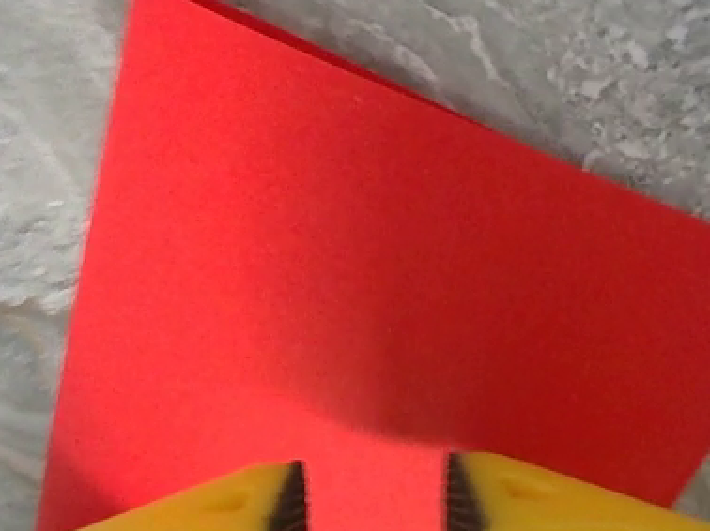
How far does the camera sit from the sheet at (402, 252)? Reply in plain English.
About 9.7 centimeters.
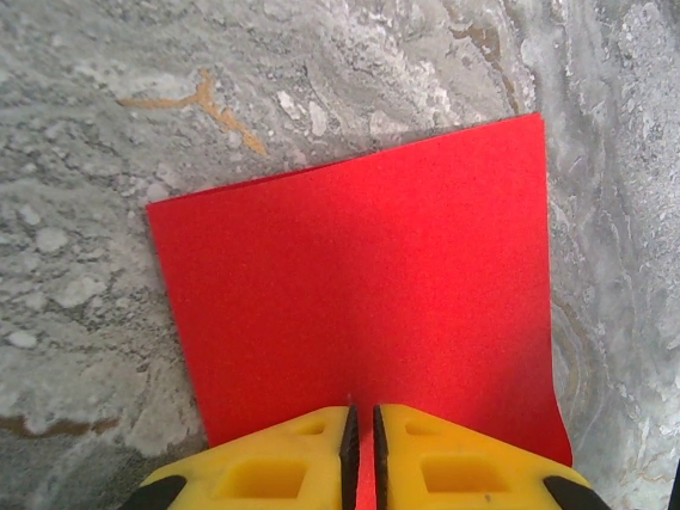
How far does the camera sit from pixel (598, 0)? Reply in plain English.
About 11.9 centimeters.
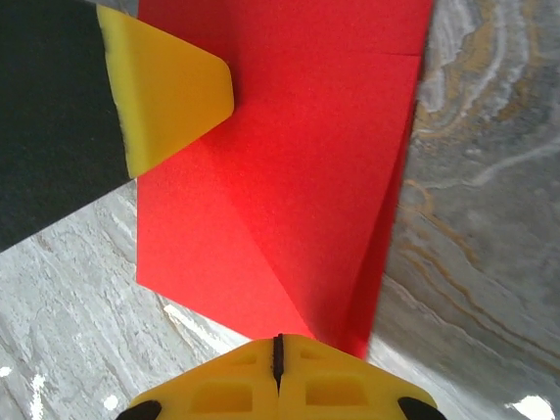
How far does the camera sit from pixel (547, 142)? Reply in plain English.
About 7.6 centimeters.
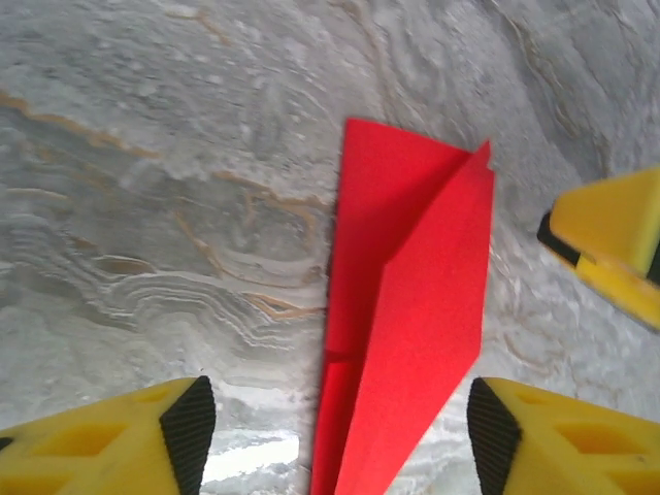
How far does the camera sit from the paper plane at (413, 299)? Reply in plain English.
About 17.7 centimeters.
